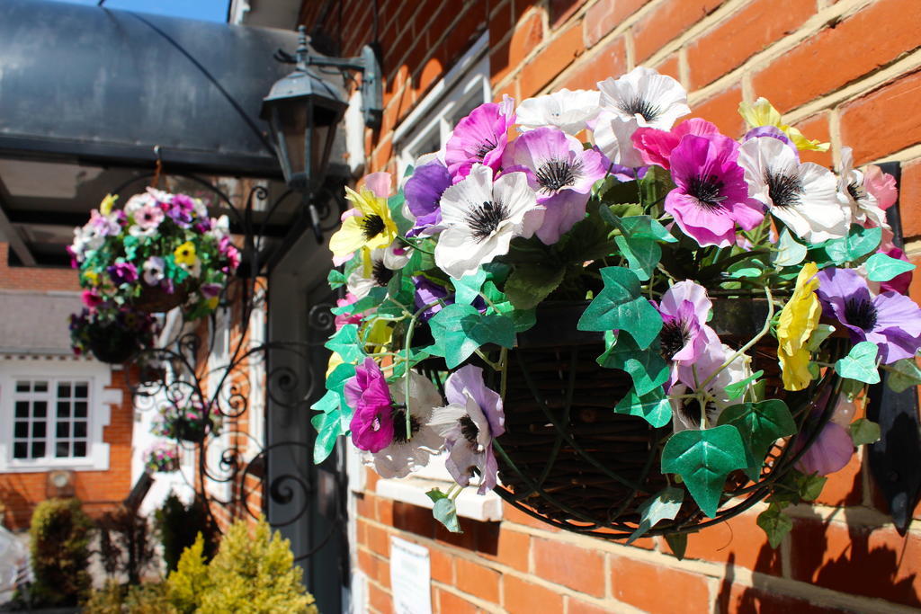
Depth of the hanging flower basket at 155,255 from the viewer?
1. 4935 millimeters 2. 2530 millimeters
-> 2
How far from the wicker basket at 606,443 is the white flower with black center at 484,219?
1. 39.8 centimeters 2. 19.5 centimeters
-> 2
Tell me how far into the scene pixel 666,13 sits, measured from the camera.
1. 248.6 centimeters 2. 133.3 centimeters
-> 2
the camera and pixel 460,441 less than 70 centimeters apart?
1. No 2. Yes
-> 1
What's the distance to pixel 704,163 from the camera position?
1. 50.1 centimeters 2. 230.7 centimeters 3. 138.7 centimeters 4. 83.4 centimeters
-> 4
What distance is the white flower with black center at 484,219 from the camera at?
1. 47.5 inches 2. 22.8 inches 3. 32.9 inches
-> 3
